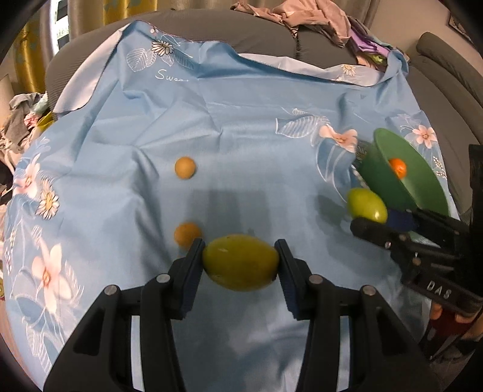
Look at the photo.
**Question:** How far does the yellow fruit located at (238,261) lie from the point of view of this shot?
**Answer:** 9.1 cm

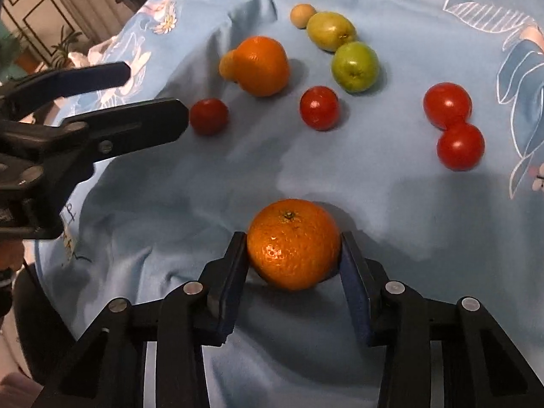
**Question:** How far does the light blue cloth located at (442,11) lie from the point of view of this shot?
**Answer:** 17.5 cm

